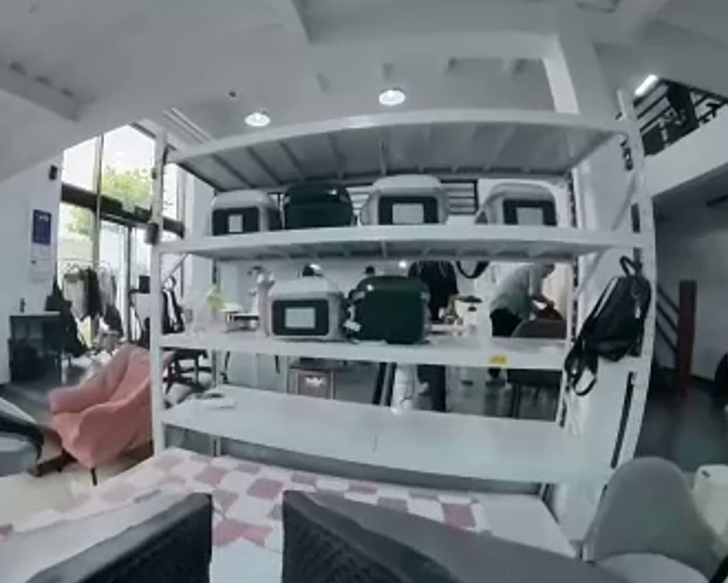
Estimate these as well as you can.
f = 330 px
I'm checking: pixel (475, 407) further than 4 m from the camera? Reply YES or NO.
NO.

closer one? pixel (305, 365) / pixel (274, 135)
Pixel (274, 135).

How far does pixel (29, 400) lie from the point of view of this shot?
1.91 m.

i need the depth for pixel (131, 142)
4.94 m.

